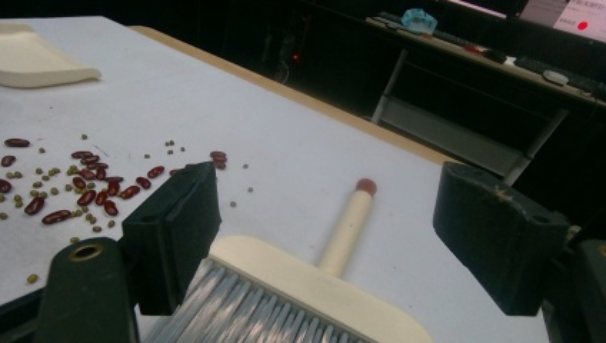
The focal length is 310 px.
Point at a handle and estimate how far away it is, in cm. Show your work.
Location: (348, 229)
Endpoints: (339, 221), (360, 231)
Size in pixels = √((360 − 339)² + (231 − 221)²) = 23 px
Real size ≈ 2.1 cm
Distance from the camera = focal length × real size ÷ size in pixels = 310 × 2.1 ÷ 23 = 28.3 cm
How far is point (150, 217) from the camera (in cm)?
6.5
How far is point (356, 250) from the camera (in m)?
0.27
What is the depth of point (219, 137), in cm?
36.2
